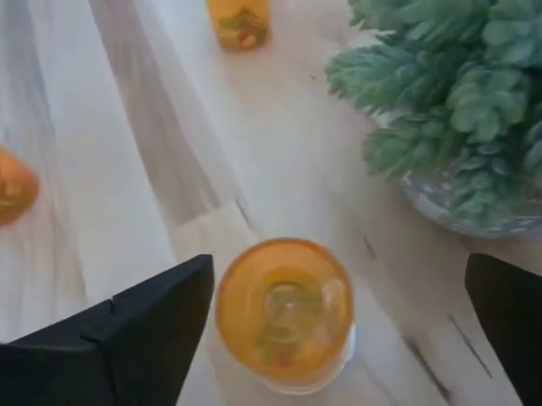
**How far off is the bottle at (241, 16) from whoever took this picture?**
Roughly 23.0 centimetres

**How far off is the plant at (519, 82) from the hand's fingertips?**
Roughly 6.6 centimetres

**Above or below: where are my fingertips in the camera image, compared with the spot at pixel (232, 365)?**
Above

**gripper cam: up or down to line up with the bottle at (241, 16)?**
Up

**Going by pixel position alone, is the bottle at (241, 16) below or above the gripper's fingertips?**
Above

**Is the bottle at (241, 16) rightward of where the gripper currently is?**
No

